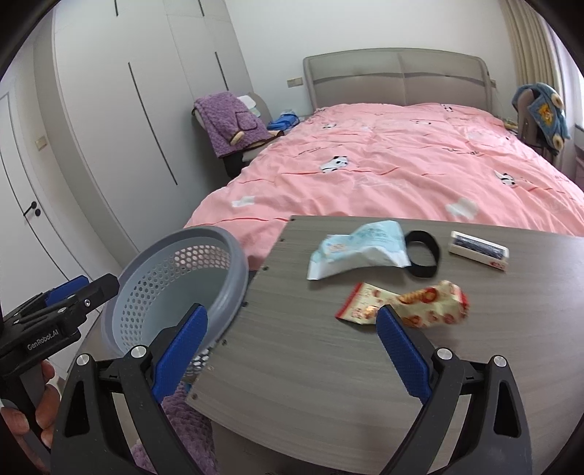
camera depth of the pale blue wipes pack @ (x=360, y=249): 23 cm
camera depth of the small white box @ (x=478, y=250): 20 cm
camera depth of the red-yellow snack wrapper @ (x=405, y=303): 17 cm
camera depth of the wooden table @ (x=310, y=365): 18 cm
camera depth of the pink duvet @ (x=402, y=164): 56 cm
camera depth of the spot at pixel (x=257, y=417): 15 cm
